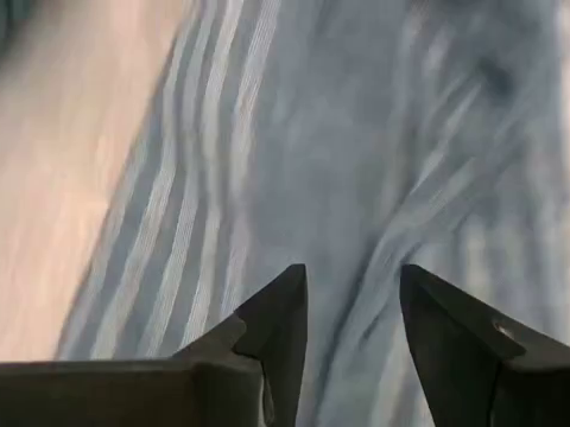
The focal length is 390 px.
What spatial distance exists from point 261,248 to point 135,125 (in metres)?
0.11

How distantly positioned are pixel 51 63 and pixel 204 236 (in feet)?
0.52

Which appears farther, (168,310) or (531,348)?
(168,310)

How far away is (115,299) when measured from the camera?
0.655 ft

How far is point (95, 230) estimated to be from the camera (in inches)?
8.40

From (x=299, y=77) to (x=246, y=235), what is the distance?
0.331 feet

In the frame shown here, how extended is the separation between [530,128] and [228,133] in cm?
16.7

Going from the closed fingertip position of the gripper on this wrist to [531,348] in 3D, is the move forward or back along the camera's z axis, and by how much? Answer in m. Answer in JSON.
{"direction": "back", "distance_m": 0.051}

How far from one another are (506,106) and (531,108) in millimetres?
13

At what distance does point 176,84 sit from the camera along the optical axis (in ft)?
0.79

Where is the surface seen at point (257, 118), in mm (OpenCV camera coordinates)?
(-16, -55, 225)

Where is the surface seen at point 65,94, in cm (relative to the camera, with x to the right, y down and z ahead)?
(-13.3, -7.3, 24.6)

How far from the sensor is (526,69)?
0.21 m

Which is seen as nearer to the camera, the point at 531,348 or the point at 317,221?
the point at 531,348

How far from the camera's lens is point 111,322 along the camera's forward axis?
0.20 meters

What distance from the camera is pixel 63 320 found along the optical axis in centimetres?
19.9

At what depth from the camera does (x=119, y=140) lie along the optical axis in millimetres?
232

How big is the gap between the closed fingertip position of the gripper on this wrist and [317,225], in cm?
9.1

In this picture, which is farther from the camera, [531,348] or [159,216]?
[159,216]

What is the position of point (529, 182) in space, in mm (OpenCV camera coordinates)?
(127, -16, 189)

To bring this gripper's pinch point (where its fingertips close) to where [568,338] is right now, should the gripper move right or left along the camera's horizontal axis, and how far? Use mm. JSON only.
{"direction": "right", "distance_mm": 109}

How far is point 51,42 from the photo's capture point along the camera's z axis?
0.855 ft

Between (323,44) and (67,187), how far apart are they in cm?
17.1

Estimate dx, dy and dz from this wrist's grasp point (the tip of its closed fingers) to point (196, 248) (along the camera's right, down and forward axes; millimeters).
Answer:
(-65, -2, 96)

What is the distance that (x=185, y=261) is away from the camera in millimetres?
202
